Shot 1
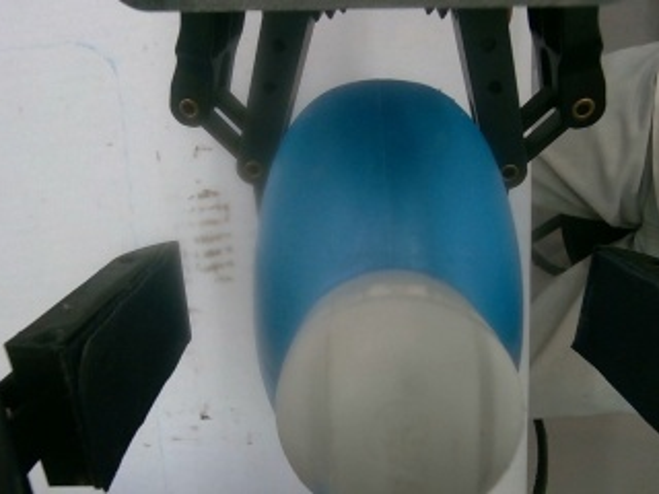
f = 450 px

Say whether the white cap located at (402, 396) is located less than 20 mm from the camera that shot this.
no
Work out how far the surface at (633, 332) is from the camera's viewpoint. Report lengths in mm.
91 mm
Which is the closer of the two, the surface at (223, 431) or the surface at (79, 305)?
the surface at (79, 305)
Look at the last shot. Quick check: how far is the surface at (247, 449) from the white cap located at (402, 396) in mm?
359 mm
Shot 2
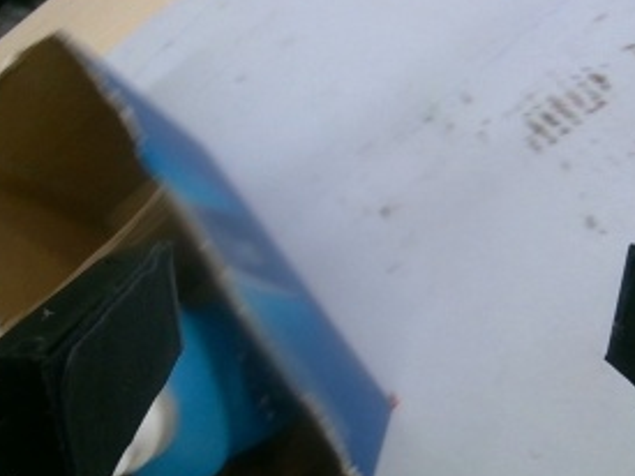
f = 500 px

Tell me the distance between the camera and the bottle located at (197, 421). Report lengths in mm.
198 mm
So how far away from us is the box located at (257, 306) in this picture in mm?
218 mm
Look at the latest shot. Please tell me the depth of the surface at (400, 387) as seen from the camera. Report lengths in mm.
348 mm
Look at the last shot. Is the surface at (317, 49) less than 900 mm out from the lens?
yes
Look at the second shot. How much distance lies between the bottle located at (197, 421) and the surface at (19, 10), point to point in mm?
1354 mm
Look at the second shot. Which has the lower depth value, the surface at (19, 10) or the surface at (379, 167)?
the surface at (379, 167)
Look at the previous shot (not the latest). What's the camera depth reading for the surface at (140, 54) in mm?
331 mm
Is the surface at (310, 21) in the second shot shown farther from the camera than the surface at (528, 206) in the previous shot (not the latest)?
yes
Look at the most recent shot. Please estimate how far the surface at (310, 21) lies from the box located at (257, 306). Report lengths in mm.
262 mm
